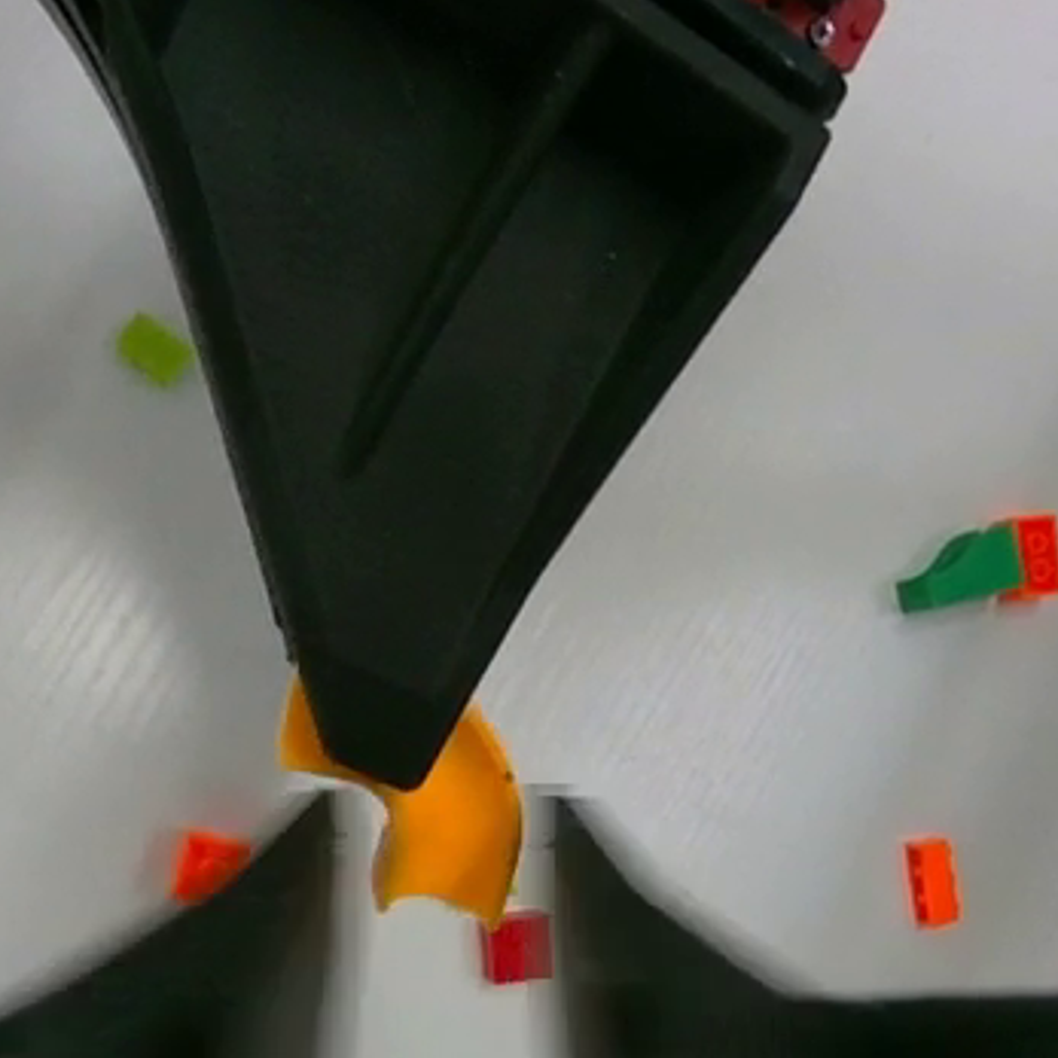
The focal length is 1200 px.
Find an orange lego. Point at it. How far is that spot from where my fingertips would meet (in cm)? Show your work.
Where the fingertips would meet: pixel (438, 824), depth: about 14.9 cm
Orange lego: pixel (931, 864), depth: about 33.9 cm
Forward = object depth - fingertip depth = 33.9 - 14.9 = 19.0 cm
Right of the fingertips: about 13.2 cm
Down from the fingertips: about 3.5 cm
Straight-line distance = sqrt(forward^2 + right^2 + down^2) = sqrt(19.0^2 + 13.2^2 + 3.5^2) = 23.4 cm
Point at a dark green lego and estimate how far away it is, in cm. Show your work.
Position in the image: (980, 565)
Opposite edges: (896, 585), (1021, 554)
Apparent span = sqrt((1021 - 896)^2 + (585 - 554)^2) = 129 px
True span: about 3.7 cm
Depth = focal length * true span / apparent span = 1200 * 3.7 / 129 = 34.4 cm
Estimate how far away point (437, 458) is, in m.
0.121
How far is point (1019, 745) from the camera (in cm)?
35.4
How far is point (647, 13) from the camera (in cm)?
10.2
